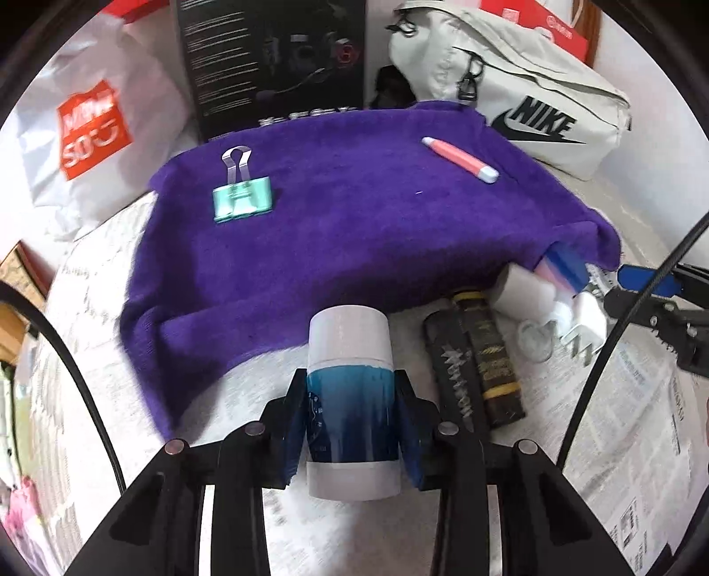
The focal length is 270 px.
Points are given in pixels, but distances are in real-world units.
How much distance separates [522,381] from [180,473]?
6.26 inches

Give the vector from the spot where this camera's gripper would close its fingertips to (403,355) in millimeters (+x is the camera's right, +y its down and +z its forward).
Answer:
(27, -11, 5)

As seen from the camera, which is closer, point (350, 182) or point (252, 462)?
point (252, 462)

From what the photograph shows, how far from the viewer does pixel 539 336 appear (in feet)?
0.454

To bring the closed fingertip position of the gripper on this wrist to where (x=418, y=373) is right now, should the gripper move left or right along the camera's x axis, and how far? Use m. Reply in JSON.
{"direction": "right", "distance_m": 0.034}

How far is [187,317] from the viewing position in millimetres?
104

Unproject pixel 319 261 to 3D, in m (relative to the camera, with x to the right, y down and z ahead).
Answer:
(-0.018, -0.028, 0.161)

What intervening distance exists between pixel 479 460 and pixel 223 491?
0.068 meters

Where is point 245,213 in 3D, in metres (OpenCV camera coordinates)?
(-0.077, -0.070, 0.181)

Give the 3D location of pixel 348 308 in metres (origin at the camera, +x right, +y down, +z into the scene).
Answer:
(0.000, 0.000, 0.110)

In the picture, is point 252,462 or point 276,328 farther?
point 276,328

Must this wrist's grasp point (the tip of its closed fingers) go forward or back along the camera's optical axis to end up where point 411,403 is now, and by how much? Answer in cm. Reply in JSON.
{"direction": "back", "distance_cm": 4.0}

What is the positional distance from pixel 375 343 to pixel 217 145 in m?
0.238

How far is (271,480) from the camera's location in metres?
0.065

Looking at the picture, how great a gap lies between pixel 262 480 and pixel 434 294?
0.387ft

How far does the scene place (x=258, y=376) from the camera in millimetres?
129

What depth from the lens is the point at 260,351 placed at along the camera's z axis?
129 mm

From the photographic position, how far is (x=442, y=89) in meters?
0.232

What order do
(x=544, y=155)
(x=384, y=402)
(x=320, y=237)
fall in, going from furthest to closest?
(x=544, y=155) → (x=320, y=237) → (x=384, y=402)

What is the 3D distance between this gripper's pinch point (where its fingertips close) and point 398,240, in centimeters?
9.3

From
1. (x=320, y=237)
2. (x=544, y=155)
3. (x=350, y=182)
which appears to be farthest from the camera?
(x=544, y=155)

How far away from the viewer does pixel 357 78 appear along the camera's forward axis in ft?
0.808

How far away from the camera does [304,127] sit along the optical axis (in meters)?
0.218

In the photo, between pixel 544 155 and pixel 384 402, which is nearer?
pixel 384 402

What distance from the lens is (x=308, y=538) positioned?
8.7 centimetres

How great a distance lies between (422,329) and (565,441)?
4.37 inches

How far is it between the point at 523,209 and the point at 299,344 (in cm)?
21.7
